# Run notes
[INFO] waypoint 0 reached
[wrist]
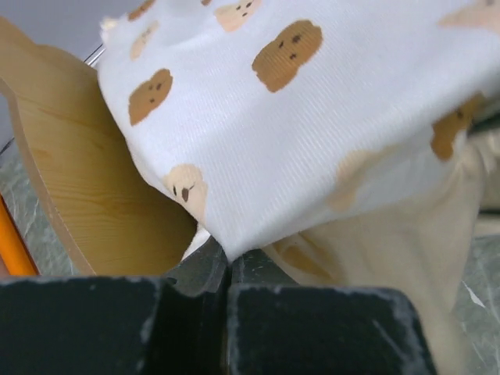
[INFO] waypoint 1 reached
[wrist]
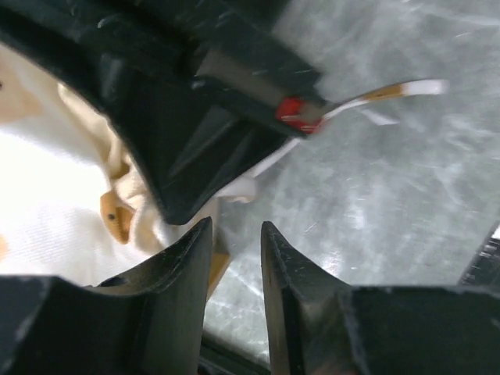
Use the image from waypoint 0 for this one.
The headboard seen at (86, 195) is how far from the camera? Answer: About 22.3 centimeters.
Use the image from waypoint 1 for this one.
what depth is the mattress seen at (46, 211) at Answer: It's 14.8 centimeters away.
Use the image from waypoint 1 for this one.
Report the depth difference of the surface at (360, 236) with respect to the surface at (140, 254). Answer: 9.8 centimeters behind.
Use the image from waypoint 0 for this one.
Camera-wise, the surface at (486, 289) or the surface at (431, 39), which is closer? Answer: The surface at (431, 39), by the look of it.
